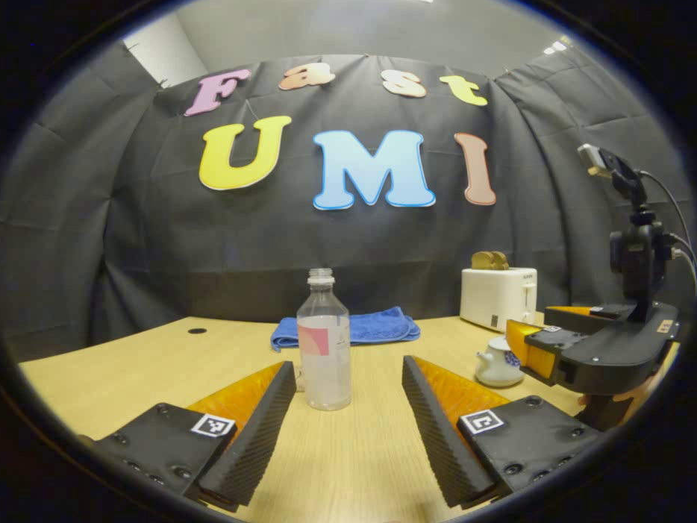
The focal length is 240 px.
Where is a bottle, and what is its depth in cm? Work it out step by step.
Pixel: (322, 312)
Edge pixels: (299, 340), (349, 338)
Apparent size = sqrt((349 - 299)^2 + (340 - 338)^2) = 50 px
True size: about 5.8 cm
Distance = focal length * true size / apparent size = 240 * 5.8 / 50 = 27.8 cm
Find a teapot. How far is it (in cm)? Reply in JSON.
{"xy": [498, 368], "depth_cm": 24.6}
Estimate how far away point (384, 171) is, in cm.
69.1
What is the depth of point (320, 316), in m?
0.257
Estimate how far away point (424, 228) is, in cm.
69.1
